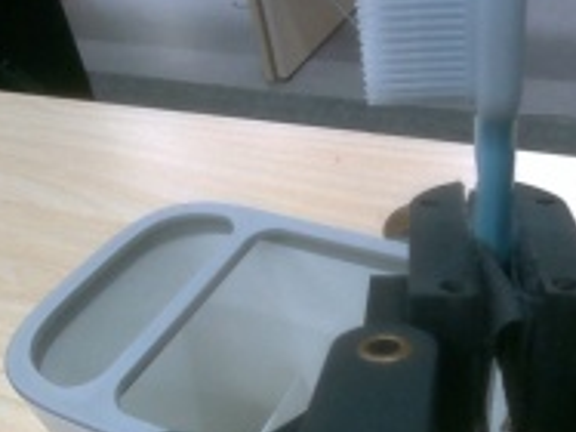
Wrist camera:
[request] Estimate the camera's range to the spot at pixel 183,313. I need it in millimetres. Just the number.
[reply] 184
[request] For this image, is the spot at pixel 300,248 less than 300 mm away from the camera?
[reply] yes
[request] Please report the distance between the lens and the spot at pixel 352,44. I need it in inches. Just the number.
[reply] 79.1
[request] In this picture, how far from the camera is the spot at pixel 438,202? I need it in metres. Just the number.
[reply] 0.104
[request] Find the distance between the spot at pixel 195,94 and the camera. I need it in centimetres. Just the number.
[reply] 195.0
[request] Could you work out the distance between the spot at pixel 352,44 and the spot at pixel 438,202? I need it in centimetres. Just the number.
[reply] 198.0
